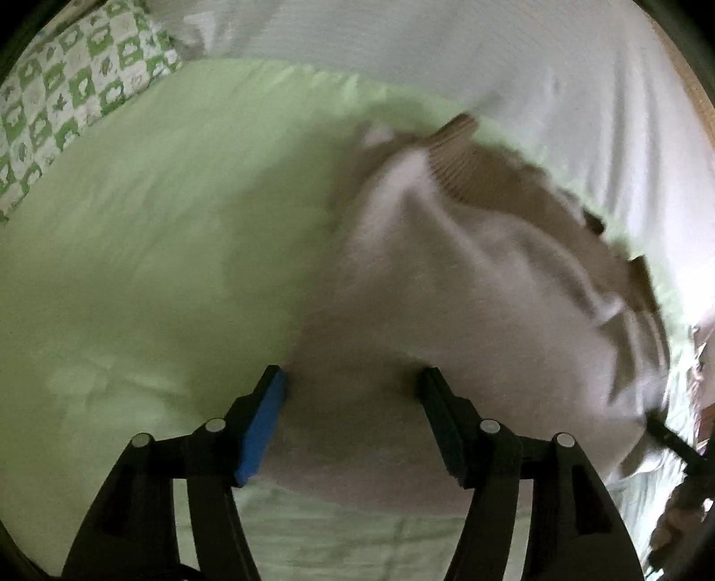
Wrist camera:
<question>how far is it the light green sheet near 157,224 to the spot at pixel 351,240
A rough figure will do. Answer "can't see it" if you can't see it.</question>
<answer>~13 centimetres</answer>
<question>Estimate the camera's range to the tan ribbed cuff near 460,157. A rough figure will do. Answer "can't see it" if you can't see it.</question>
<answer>~19 centimetres</answer>
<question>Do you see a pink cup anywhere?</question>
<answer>no</answer>
